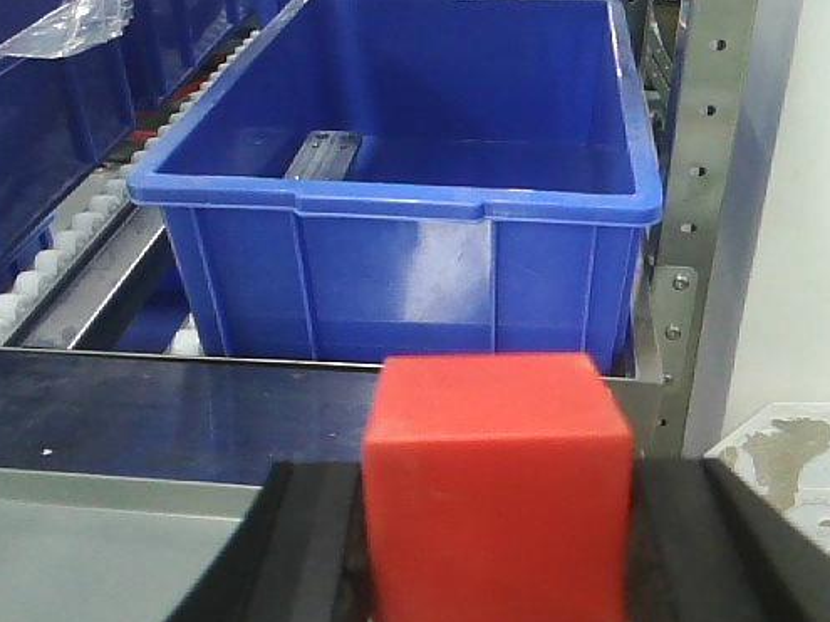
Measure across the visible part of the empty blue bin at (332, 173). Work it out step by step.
Actual size ~ 34.4 cm
Edge pixels: (137, 166), (661, 185)
Size in the image = sqrt((661 - 137)**2 + (185 - 166)**2) = 524 px
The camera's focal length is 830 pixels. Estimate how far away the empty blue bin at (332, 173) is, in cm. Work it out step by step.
Distance = focal length * actual size / size in the image = 830 * 34.4 / 524 = 54.5 cm
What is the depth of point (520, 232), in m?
0.541
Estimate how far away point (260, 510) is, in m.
0.102
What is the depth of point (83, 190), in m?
0.911
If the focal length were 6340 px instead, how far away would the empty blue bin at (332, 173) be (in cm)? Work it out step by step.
Distance = focal length * actual size / size in the image = 6340 * 34.4 / 524 = 416.2 cm
